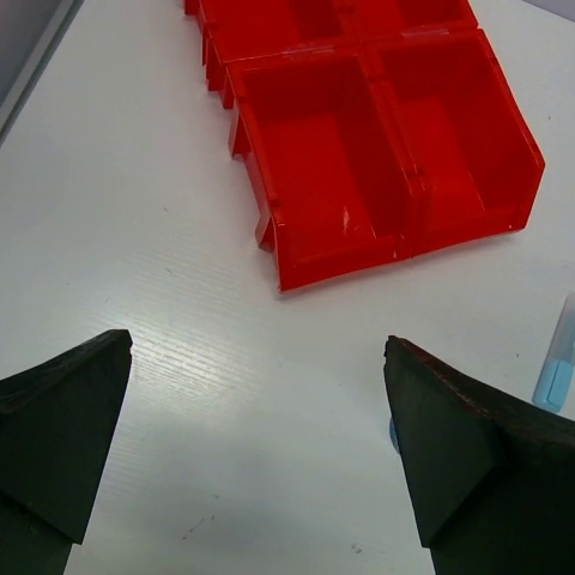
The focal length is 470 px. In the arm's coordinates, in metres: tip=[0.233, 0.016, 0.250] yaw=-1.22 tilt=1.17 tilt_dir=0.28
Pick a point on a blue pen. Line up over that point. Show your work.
Blue pen: pixel (554, 383)
Where the gripper would land: (214, 395)
Gap right in the picture ≈ 0.294 m
Gap up in the picture ≈ 0.013 m
Picture right, in the arm's axes = (cos(yaw), sin(yaw)) = (cos(-1.22), sin(-1.22)) = (0.344, -0.939)
Picture up, in the arm's axes = (-sin(yaw), cos(yaw)) = (0.939, 0.344)
Move = gap right × picture right + gap up × picture up = 0.294 × (0.344, -0.939) + 0.013 × (0.939, 0.344) = (0.113, -0.272) m
Goal = tip + move = (0.233, 0.016) + (0.113, -0.272) = (0.346, -0.256) m
Distance to move = √(0.113² + (-0.272)²) = 0.295 m
Lined up before the move (within 0.02 m)? 0.295 ≥ 0.02, so no
